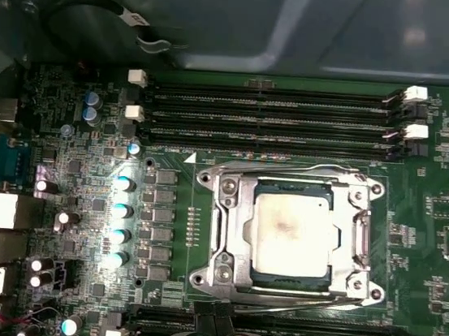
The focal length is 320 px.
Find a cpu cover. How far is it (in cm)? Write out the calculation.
Position in the image: (234, 233)
Opposite edges: (210, 236), (370, 237)
Apparent span = √((370 - 210)² + (237 - 236)²) = 160 px
Real span ≈ 8.4 cm
Distance = focal length · real span / apparent span = 320 · 8.4 / 160 = 16.8 cm
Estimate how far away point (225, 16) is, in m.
0.146
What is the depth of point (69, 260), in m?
0.173
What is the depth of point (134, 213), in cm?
17.9
